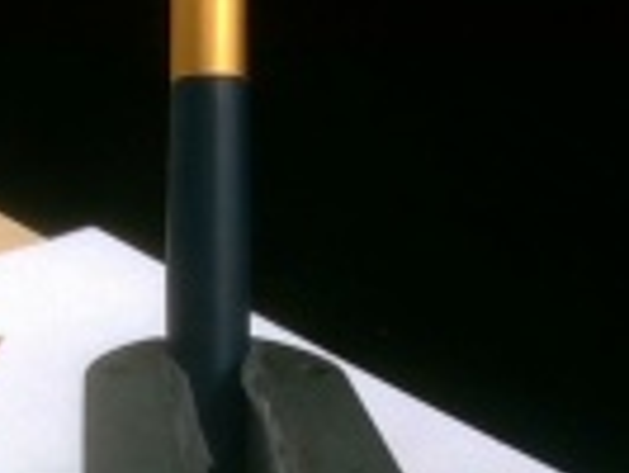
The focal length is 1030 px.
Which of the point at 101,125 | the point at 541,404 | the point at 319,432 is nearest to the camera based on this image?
the point at 319,432

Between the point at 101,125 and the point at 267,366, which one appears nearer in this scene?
the point at 267,366

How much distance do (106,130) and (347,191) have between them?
315 millimetres

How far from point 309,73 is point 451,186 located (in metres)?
0.20

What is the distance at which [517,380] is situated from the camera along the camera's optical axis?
1145 mm

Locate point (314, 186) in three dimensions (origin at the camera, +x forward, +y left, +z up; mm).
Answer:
(1191, 5, 54)

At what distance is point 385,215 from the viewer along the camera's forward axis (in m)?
1.17

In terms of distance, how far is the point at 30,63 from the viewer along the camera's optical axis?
1.29 m

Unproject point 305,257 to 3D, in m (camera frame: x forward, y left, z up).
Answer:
(1.209, 0.014, -0.026)

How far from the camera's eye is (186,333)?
0.359 feet

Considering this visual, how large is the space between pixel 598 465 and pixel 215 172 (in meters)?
1.09

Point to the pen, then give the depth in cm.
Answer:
(205, 153), 11.0 cm

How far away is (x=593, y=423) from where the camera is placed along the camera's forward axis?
112.5 centimetres

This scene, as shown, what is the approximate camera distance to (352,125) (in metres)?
1.17

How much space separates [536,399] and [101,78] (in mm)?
625

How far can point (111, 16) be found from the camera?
1241mm

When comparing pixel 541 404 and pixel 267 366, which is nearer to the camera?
pixel 267 366

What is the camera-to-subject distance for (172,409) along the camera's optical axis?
9.4cm
